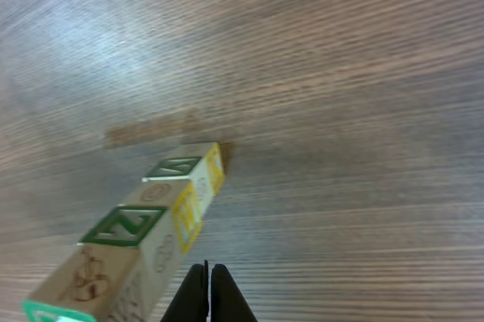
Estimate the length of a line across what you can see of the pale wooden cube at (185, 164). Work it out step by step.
True span ≈ 4.4 cm
Edges: (166, 154), (222, 183)
Span in the image = sqrt((222 - 166)^2 + (183 - 154)^2) = 63 px
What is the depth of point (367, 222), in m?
0.21
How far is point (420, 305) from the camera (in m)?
0.23
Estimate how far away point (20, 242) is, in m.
0.35
